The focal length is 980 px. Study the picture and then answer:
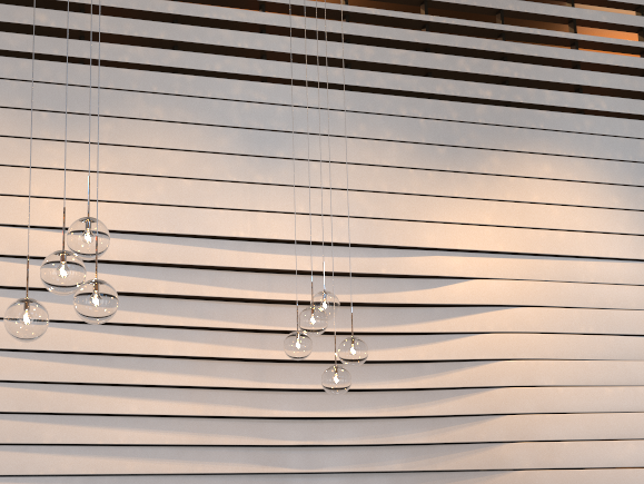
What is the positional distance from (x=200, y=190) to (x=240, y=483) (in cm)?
196

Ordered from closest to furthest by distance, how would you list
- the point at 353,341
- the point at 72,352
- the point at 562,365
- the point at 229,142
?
the point at 353,341
the point at 72,352
the point at 229,142
the point at 562,365

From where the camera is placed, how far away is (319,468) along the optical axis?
21.6 feet

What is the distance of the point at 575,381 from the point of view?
663cm

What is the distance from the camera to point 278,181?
6267mm

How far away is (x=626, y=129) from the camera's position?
24.0ft

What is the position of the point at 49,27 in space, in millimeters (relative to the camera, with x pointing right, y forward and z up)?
(-1673, 6005, 1316)

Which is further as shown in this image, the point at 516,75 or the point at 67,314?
the point at 516,75

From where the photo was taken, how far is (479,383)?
21.5 ft

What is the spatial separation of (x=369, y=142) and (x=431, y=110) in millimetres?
526

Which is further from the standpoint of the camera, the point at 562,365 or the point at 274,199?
the point at 562,365

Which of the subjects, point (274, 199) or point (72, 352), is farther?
point (274, 199)

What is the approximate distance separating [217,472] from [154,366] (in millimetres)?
849

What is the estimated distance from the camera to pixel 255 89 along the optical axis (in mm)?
6364

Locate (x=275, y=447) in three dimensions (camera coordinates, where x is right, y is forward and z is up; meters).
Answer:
(-0.31, 6.52, -1.38)

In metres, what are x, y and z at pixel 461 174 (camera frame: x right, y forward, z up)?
(0.93, 6.74, 0.45)

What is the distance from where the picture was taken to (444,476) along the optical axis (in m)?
6.58

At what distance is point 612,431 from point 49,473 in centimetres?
359

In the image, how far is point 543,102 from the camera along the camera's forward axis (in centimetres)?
711

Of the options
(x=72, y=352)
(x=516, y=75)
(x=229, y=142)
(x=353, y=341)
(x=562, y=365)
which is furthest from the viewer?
(x=516, y=75)

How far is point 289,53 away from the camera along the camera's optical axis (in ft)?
21.5

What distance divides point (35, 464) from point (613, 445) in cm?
363

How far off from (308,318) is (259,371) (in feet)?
3.66
